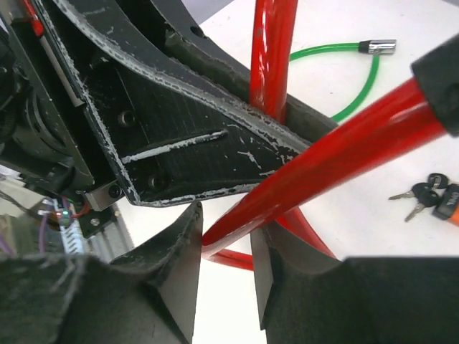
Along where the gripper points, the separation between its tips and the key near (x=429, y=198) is 12.3 centimeters.
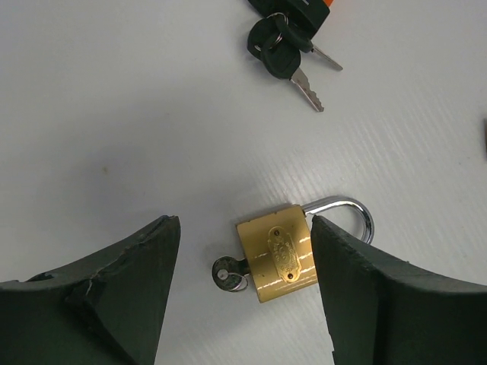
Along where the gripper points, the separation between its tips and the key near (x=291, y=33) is 8.1 centimeters.
